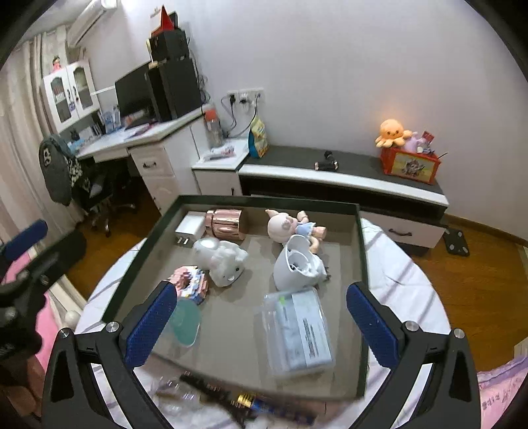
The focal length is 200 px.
### Assuming x increases rightward, does the orange plush @ (391, 130) have a larger x-coordinate than the image's centre pixel?
Yes.

### Would the white figurine @ (224, 259) take up more of the picture if it were relocated to the orange plush @ (391, 130)'s position?
No.

### Is pulling the white figurine @ (224, 259) to the left in the photo a way to move it away from the orange plush @ (391, 130)?
Yes.

